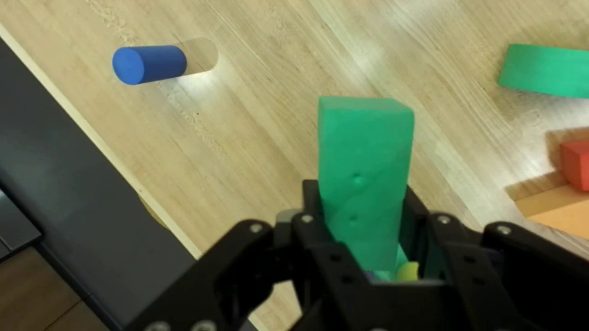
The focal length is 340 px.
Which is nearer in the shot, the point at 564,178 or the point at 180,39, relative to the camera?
the point at 564,178

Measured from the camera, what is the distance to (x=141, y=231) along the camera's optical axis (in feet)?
6.391

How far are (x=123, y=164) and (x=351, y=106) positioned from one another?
43.9 cm

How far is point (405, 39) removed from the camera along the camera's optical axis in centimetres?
33.4

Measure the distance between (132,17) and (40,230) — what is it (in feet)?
7.835

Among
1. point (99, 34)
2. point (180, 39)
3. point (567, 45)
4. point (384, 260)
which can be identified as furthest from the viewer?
point (99, 34)

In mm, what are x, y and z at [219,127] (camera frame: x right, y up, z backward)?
(-95, 48, -425)

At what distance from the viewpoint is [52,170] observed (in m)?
1.989

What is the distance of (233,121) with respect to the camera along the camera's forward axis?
0.417 metres

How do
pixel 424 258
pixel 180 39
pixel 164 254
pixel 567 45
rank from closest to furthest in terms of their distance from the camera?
pixel 424 258 → pixel 567 45 → pixel 180 39 → pixel 164 254

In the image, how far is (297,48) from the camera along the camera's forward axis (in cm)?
36.6

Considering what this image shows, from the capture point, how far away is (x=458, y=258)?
9.6 cm

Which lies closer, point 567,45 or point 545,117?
point 567,45

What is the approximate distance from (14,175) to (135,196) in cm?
88.5

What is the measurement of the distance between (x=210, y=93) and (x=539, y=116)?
353mm

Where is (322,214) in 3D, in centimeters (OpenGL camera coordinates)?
(1.1, -1.9, -13.3)

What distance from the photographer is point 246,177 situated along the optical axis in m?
0.440

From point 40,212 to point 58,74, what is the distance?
2.153 m

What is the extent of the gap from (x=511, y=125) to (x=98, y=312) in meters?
2.551

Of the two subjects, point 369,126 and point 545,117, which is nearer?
point 369,126

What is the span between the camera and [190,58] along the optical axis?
396 mm

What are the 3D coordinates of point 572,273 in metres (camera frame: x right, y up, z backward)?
(0.079, -0.031, -0.096)

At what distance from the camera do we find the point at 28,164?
202.7cm
